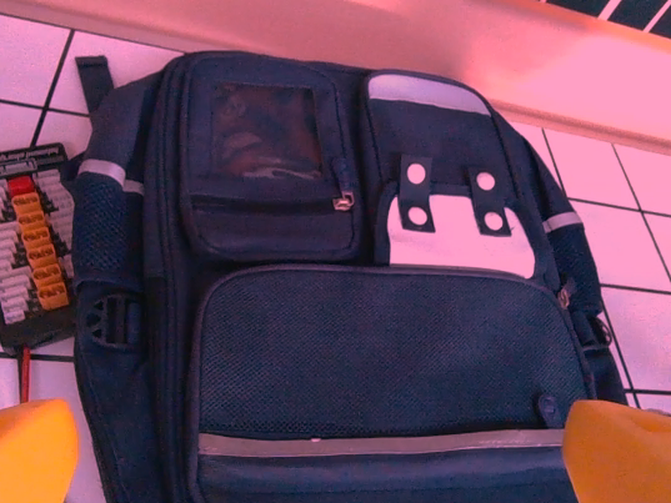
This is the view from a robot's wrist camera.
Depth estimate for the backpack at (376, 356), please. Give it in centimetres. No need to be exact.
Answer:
29
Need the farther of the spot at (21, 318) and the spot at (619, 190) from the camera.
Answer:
spot at (619, 190)
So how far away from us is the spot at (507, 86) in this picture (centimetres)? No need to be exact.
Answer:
57
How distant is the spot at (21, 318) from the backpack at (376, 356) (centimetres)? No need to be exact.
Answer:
21
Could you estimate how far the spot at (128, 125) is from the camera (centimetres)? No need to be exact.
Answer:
32
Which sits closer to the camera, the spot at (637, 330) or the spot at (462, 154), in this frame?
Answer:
spot at (462, 154)
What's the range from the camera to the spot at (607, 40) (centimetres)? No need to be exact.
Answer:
53
